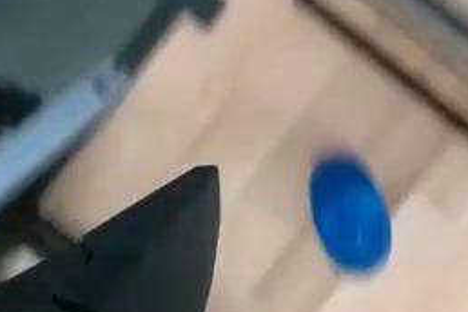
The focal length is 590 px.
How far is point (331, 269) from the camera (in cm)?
40.3
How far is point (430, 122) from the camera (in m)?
0.41
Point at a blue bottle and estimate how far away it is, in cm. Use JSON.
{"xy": [349, 209], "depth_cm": 30.9}
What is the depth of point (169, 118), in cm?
40.3
